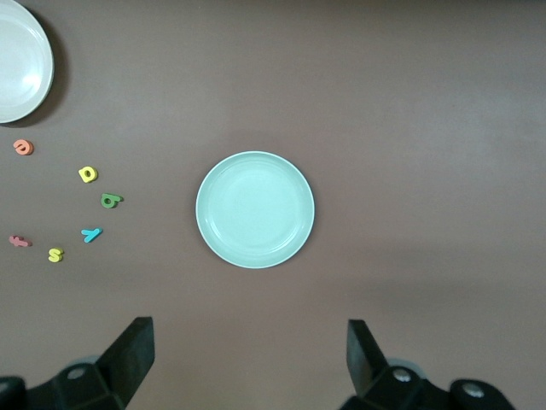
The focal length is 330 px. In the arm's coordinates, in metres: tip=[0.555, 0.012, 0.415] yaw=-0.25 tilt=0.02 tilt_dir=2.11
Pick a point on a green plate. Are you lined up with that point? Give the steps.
Green plate: pixel (255, 209)
Spot straight below the gripper: (270, 216)
Offset right in the image ~ -0.026 m
Offset up in the image ~ 0.013 m
Image right, in the arm's axes = (cos(yaw), sin(yaw)) = (cos(-0.25), sin(-0.25)) = (0.969, -0.247)
Image up, in the arm's axes = (-sin(yaw), cos(yaw)) = (0.247, 0.969)
Move = offset right * image right + offset up * image up = -0.026 * (0.969, -0.247) + 0.013 * (0.247, 0.969) = (-0.022, 0.019) m
New position = tip + move = (0.555, 0.012) + (-0.022, 0.019) = (0.533, 0.031) m
Distance to move = sqrt((-0.022)**2 + 0.019**2) = 0.029 m
Lined up (within 0.02 m)? 0.029 >= 0.02, so no
